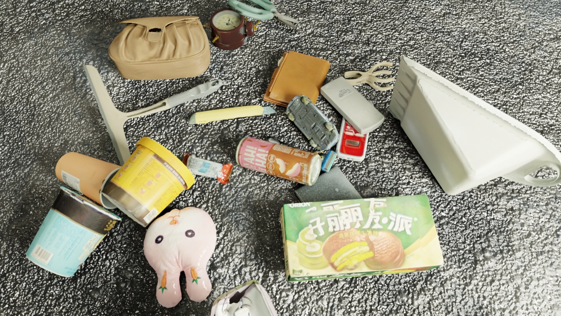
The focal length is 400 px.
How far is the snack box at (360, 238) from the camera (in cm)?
64.0
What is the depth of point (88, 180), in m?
0.689
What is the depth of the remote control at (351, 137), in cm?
77.6
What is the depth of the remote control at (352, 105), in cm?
77.8
